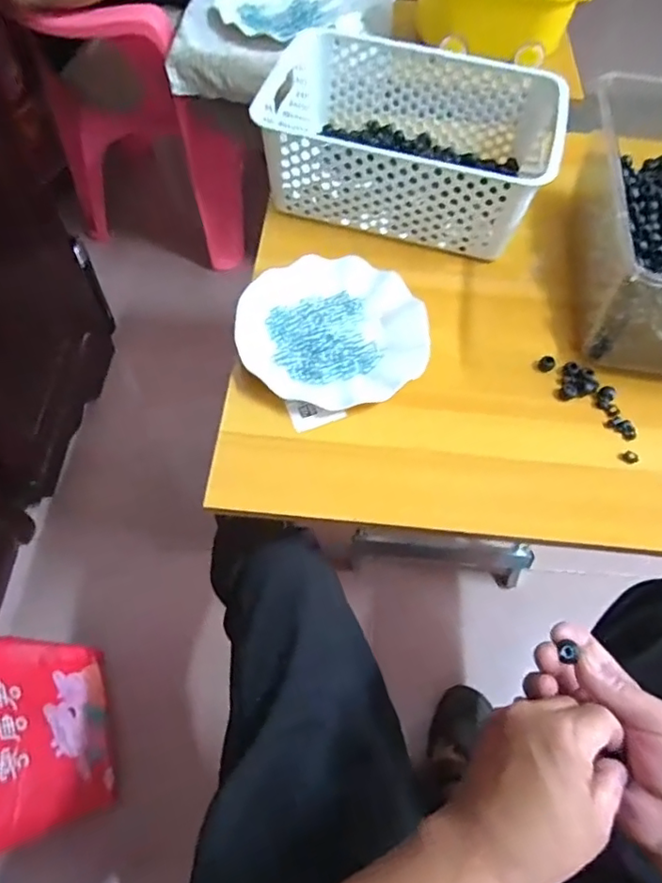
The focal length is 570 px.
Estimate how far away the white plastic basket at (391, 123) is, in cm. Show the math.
Edges: (249, 109), (559, 172)
Real size: about 35.8 cm
Size in pixels = sqrt((559 - 249)^2 + (172 - 109)^2) = 316 px
Distance from the camera = focal length * real size / size in pixels = 570 * 35.8 / 316 = 64.6 cm
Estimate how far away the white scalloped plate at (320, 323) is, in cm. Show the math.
Edges: (234, 332), (429, 332)
Real size: about 19.3 cm
Size in pixels = 429 - 234 = 195 px
Distance from the camera = focal length * real size / size in pixels = 570 * 19.3 / 195 = 56.4 cm
